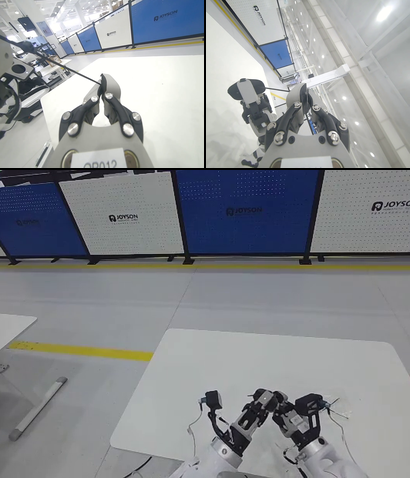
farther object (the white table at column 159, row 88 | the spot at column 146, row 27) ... The spot at column 146, row 27
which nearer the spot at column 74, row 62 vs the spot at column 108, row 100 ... The spot at column 108, row 100
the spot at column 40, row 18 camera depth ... 11.9 feet
